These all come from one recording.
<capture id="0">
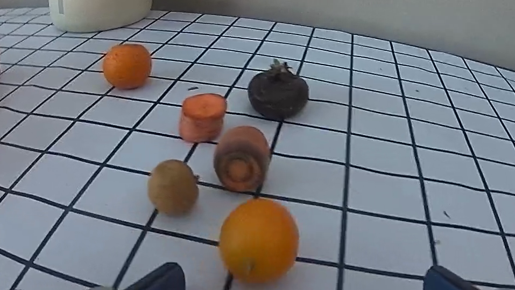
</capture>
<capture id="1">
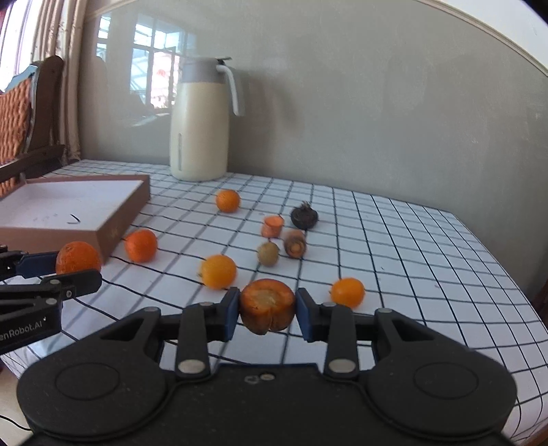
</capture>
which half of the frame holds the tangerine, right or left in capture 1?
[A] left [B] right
A
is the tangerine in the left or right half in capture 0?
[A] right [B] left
B
